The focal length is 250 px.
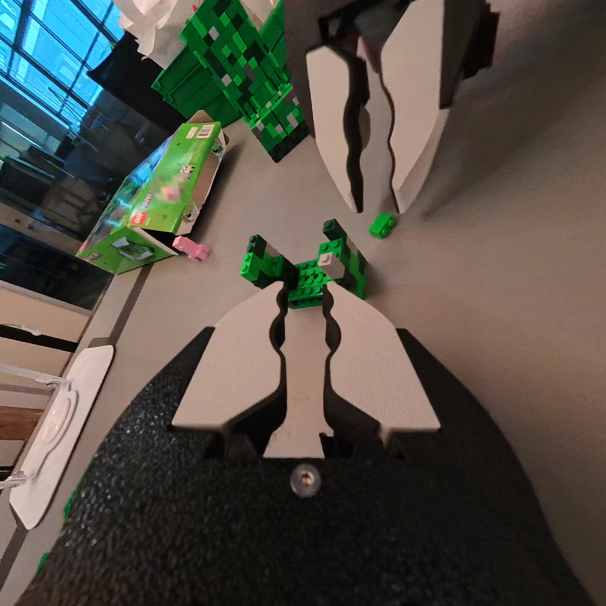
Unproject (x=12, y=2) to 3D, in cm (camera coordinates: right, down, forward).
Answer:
(-345.1, -356.3, 301.6)

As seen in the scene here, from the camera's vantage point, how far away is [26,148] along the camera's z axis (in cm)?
346.9

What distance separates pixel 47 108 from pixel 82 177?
1.24 meters

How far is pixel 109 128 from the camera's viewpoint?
3.23 meters

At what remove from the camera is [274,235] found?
27.1 cm

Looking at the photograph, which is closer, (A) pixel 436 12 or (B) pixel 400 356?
(B) pixel 400 356

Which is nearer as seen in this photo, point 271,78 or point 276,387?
point 276,387

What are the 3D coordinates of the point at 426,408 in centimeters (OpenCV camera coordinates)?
(3.3, 2.8, 6.7)

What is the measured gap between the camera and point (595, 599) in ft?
0.26

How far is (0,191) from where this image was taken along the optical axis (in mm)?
3137

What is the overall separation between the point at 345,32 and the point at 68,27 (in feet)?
17.83

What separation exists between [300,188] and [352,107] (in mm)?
138

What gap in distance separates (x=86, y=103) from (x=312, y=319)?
17.993ft

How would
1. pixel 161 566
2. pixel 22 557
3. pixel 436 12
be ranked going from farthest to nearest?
pixel 22 557 > pixel 436 12 > pixel 161 566

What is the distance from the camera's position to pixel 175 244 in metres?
0.32

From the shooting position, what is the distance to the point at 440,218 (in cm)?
16.8

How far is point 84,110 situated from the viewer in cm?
365.0

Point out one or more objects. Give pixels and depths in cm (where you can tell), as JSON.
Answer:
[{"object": "small pink brick animal", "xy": [192, 250], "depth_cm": 33.2}, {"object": "open green cardboard box", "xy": [154, 210]}]
